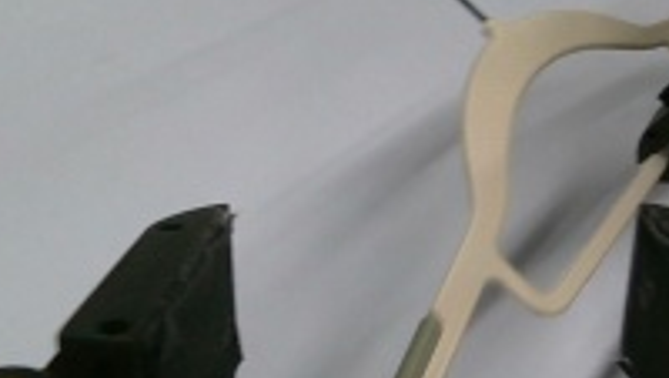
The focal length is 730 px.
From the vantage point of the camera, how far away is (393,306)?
0.262 meters

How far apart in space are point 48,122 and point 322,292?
0.420ft

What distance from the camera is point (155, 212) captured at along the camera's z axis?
0.899 feet

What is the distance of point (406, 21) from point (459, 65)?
0.037 m

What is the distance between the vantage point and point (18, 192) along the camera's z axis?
0.887 ft

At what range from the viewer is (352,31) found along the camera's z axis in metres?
0.361

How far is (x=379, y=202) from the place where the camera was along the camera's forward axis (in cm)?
29.4

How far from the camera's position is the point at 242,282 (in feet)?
0.851

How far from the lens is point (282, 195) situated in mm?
288

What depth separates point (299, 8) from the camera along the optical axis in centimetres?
36.6

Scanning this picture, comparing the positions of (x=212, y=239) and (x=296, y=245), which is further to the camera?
(x=296, y=245)

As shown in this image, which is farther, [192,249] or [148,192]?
[148,192]

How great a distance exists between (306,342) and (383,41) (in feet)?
0.560

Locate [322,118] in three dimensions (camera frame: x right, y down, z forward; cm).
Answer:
(-0.5, -3.0, 32.0)

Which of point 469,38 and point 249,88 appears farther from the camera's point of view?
point 469,38

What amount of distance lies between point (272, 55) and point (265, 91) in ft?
0.083

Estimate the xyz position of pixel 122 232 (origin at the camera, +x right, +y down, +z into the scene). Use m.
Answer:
(-0.076, 0.016, 0.266)
